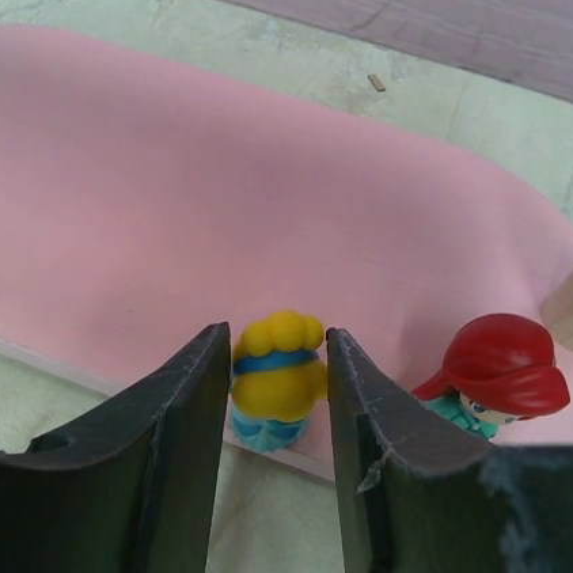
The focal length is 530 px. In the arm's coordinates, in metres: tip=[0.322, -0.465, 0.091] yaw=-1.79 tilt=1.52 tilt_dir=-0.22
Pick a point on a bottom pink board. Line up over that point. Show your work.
Bottom pink board: pixel (83, 200)
Spot straight below the gripper: (278, 338)
Offset right in the image ≈ -0.086 m
Offset up in the image ≈ 0.088 m
Image right, in the arm's axes = (cos(yaw), sin(yaw)) = (cos(-1.79), sin(-1.79)) = (-0.217, -0.976)
Image up, in the arm's axes = (-sin(yaw), cos(yaw)) = (0.976, -0.217)
Move = offset right · image right + offset up · image up = -0.086 · (-0.217, -0.976) + 0.088 · (0.976, -0.217) = (0.105, 0.065) m
Target = tip + move = (0.322, -0.465) + (0.105, 0.065) = (0.427, -0.400) m
Length of the move = √(0.105² + 0.065²) = 0.123 m
Already lined up (within 0.02 m)? 0.123 ≥ 0.02, so no
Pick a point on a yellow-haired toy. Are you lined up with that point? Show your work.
Yellow-haired toy: pixel (279, 370)
Spot straight below the gripper: (278, 338)
Offset right in the image ≈ 0.000 m
Offset up in the image ≈ -0.012 m
Image right, in the arm's axes = (cos(yaw), sin(yaw)) = (cos(-1.79), sin(-1.79)) = (-0.217, -0.976)
Image up, in the arm's axes = (-sin(yaw), cos(yaw)) = (0.976, -0.217)
Move = offset right · image right + offset up · image up = 0.000 · (-0.217, -0.976) + (-0.012) · (0.976, -0.217) = (-0.012, 0.003) m
Target = tip + move = (0.322, -0.465) + (-0.012, 0.003) = (0.310, -0.462) m
Length of the move = √((-0.012)² + 0.003²) = 0.012 m
Lined up (within 0.02 m)? 0.012 < 0.02, so yes
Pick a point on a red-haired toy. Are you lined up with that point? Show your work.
Red-haired toy: pixel (498, 376)
Spot straight below the gripper: (278, 338)
Offset right in the image ≈ 0.063 m
Offset up in the image ≈ -0.008 m
Image right, in the arm's axes = (cos(yaw), sin(yaw)) = (cos(-1.79), sin(-1.79)) = (-0.217, -0.976)
Image up, in the arm's axes = (-sin(yaw), cos(yaw)) = (0.976, -0.217)
Move = offset right · image right + offset up · image up = 0.063 · (-0.217, -0.976) + (-0.008) · (0.976, -0.217) = (-0.021, -0.060) m
Target = tip + move = (0.322, -0.465) + (-0.021, -0.060) = (0.301, -0.525) m
Length of the move = √((-0.021)² + (-0.060)²) = 0.064 m
Lined up (within 0.02 m)? 0.064 ≥ 0.02, so no
